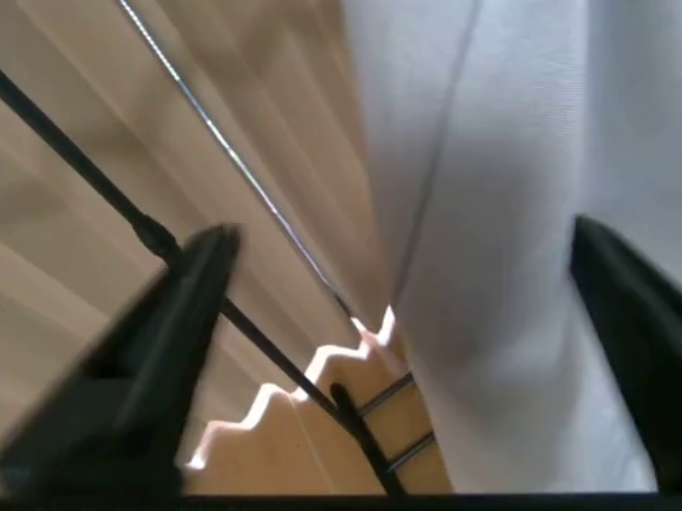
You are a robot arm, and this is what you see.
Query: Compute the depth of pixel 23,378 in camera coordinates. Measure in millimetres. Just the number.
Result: 947
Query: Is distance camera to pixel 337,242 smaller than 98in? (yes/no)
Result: yes
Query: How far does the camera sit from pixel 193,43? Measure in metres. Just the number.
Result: 0.706
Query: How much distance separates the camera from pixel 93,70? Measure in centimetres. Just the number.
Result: 71.5
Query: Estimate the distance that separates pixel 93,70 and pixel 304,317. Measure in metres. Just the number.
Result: 0.722
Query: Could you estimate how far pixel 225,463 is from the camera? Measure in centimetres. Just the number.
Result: 127.5
